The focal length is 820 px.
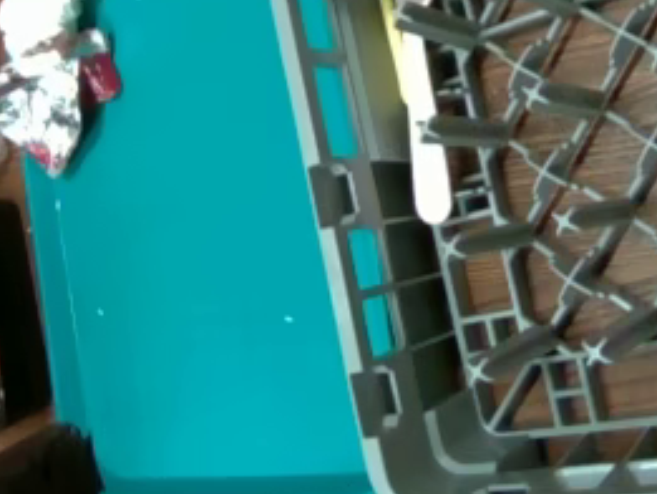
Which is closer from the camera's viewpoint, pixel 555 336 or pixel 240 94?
pixel 555 336

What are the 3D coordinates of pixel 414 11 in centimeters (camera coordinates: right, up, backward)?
(4.1, 11.2, -38.0)

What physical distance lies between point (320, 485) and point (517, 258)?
0.20 meters

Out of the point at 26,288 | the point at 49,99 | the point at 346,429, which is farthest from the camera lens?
the point at 26,288

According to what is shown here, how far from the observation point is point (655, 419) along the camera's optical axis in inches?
14.92

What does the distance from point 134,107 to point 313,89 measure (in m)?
0.24

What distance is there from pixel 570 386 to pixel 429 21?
0.634 feet

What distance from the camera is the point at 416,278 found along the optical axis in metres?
0.41

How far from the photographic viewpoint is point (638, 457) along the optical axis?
0.37 m

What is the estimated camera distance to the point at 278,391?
528 millimetres

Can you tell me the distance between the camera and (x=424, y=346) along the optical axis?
411 millimetres

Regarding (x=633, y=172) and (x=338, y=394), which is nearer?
(x=633, y=172)

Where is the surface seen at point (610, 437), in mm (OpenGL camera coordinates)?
(138, -92, -394)

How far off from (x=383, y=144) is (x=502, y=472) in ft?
0.55

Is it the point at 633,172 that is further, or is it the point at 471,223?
the point at 471,223

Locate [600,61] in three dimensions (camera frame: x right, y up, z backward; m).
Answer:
(0.134, 0.091, -0.383)

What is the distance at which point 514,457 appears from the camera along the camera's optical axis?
404mm

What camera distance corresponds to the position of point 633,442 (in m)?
0.39

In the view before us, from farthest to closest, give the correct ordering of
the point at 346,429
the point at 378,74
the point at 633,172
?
the point at 346,429 > the point at 378,74 > the point at 633,172

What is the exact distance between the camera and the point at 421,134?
38.6cm

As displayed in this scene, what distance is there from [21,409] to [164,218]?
0.20 metres

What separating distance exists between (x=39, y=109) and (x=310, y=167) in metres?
0.30

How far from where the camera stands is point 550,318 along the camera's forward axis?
41.0 cm
